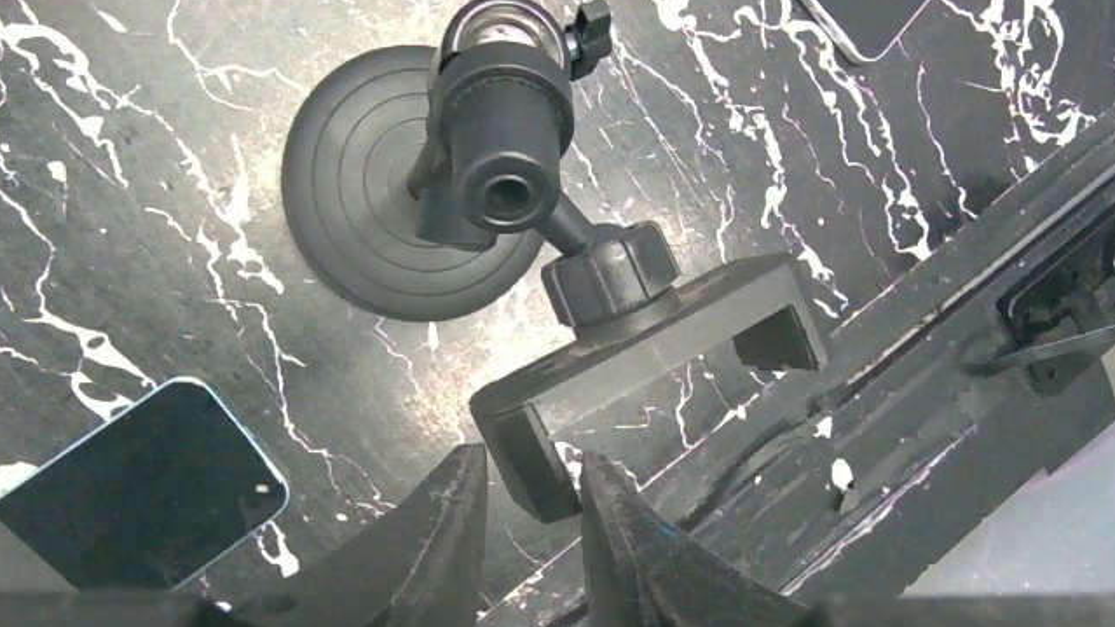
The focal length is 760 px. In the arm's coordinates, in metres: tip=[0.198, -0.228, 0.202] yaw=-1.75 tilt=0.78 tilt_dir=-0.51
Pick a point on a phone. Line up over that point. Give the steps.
Phone: at (161, 489)
Spot straight below the gripper: (529, 465)
Gap right in the image ≈ -0.099 m
Gap up in the image ≈ -0.053 m
Image right, in the arm's axes = (cos(yaw), sin(yaw)) = (cos(-1.75), sin(-1.75)) = (-0.178, -0.984)
Image up, in the arm's axes = (-sin(yaw), cos(yaw)) = (0.984, -0.178)
Move = gap right · image right + gap up · image up = -0.099 · (-0.178, -0.984) + (-0.053) · (0.984, -0.178) = (-0.035, 0.107) m
New position = tip + move = (0.198, -0.228) + (-0.035, 0.107) = (0.163, -0.121) m
Length of the move = √((-0.035)² + 0.107²) = 0.113 m
Already lined up (within 0.02 m)? 0.113 ≥ 0.02, so no
